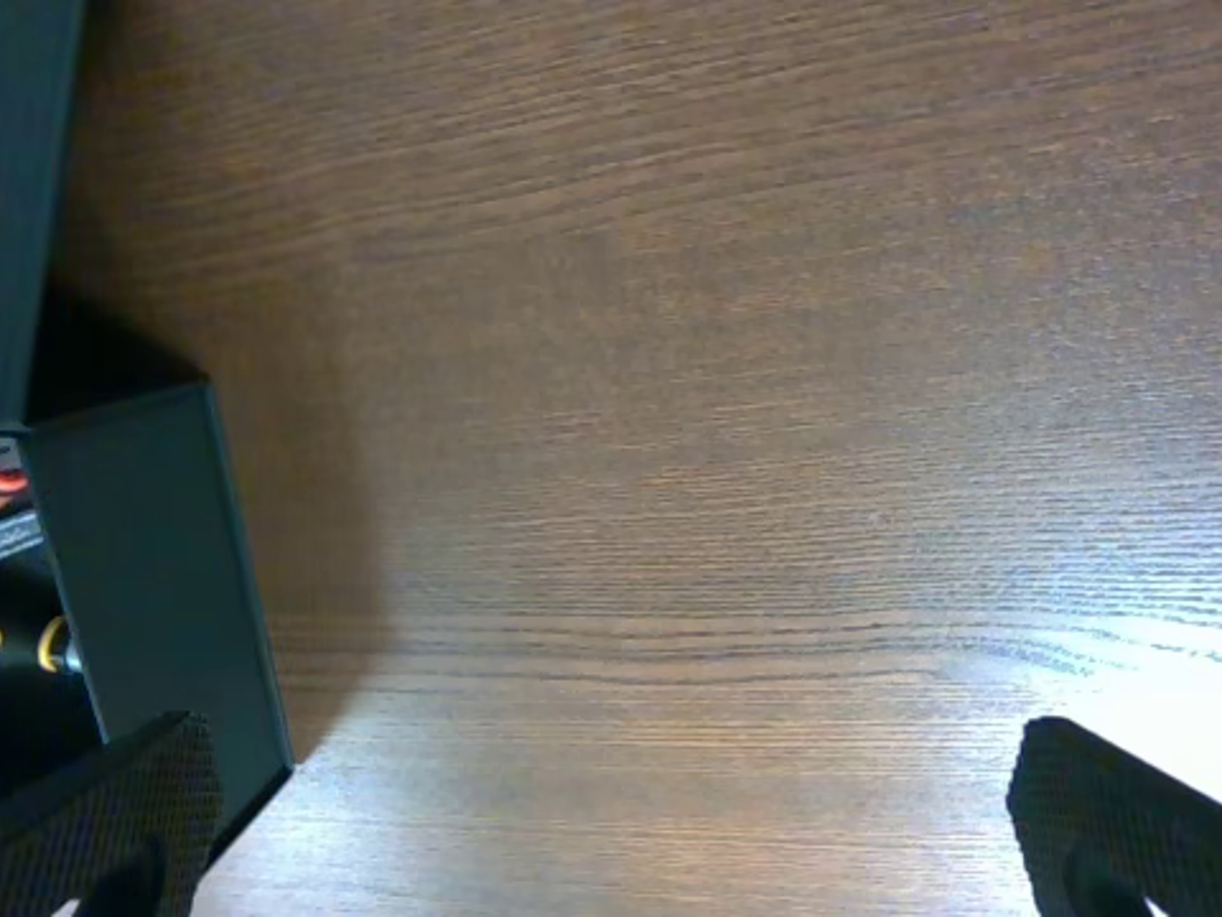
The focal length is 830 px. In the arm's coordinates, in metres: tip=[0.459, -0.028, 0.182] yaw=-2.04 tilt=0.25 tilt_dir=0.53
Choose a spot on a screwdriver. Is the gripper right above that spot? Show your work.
Screwdriver: pixel (6, 635)
Spot straight below the gripper: (738, 399)
Error right in the image ≈ -0.300 m
Error up in the image ≈ -0.112 m
Image right, in the arm's axes = (cos(yaw), sin(yaw)) = (cos(-2.04), sin(-2.04)) = (-0.452, -0.892)
Image up, in the arm's axes = (-sin(yaw), cos(yaw)) = (0.892, -0.452)
Move = error right · image right + error up · image up = -0.300 · (-0.452, -0.892) + (-0.112) · (0.892, -0.452) = (0.036, 0.318) m
New position = tip + move = (0.459, -0.028) + (0.036, 0.318) = (0.495, 0.290) m
Length of the move = √(0.036² + 0.318²) = 0.320 m
Lined up (within 0.02 m)? 0.320 ≥ 0.02, so no
